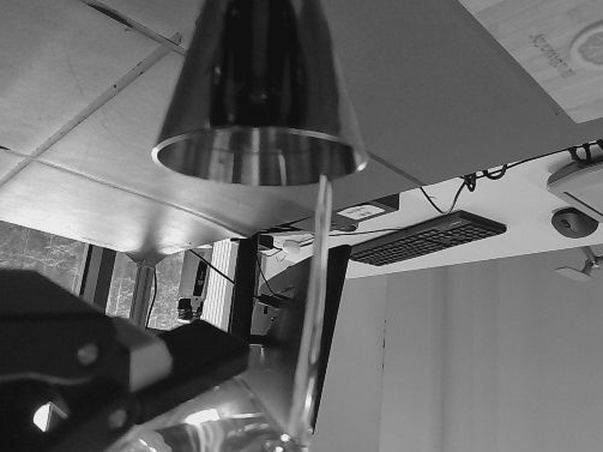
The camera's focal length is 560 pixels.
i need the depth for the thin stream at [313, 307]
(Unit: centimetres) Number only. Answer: 20.9
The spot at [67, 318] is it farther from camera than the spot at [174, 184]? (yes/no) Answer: no
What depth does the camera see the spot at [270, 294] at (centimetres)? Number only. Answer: 118.7
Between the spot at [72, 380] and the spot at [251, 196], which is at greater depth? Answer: spot at [251, 196]
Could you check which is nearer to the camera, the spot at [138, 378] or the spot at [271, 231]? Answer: spot at [138, 378]
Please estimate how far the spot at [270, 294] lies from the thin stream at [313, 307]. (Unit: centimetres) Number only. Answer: 98.7
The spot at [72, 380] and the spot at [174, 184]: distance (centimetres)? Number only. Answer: 77.4
